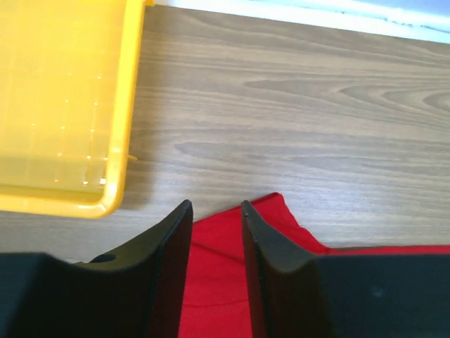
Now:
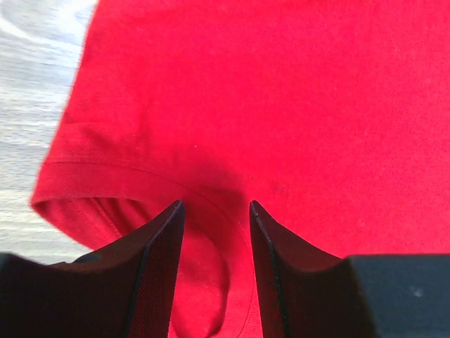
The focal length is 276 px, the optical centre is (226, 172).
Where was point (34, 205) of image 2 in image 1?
out of view
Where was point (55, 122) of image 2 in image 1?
out of view
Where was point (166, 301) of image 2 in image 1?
on the gripper
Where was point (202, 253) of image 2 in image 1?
out of view
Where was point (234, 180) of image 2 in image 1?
out of view
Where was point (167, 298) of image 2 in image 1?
on the gripper
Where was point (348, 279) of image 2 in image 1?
on the gripper
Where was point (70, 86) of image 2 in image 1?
out of view
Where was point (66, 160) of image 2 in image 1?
out of view
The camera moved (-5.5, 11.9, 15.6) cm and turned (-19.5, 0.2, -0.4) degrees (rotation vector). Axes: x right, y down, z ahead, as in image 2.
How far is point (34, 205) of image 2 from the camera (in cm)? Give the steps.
Match in image 1: out of view, so can't triangulate
Depth by eye ≈ 15.0 cm
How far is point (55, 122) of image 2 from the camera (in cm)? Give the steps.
Match in image 1: out of view, so can't triangulate
Depth by eye ≈ 14.3 cm
